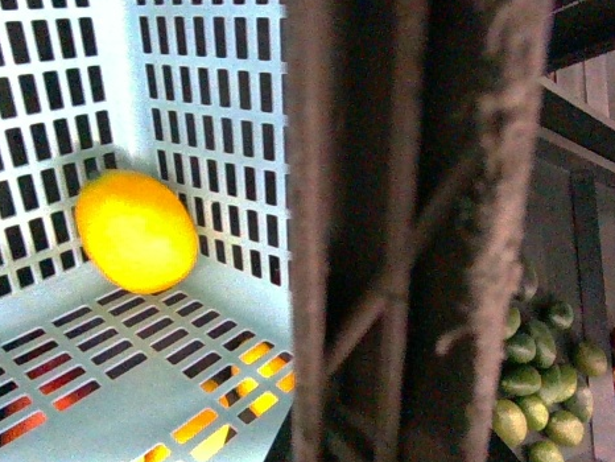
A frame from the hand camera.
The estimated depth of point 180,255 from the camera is 30.0 centimeters.
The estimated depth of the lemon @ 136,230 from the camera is 28.6 centimeters.
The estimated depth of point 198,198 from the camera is 31.1 centimeters.
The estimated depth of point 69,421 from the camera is 23.5 centimeters.
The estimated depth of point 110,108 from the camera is 30.5 centimeters.
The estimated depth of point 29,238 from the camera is 29.0 centimeters.
